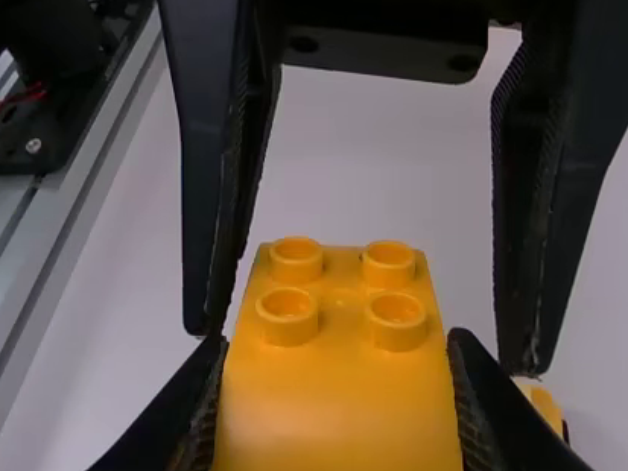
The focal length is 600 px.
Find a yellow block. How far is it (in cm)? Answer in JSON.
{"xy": [338, 400], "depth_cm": 7.1}
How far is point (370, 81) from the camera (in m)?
0.42
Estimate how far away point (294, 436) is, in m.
0.06
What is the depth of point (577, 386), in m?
0.26
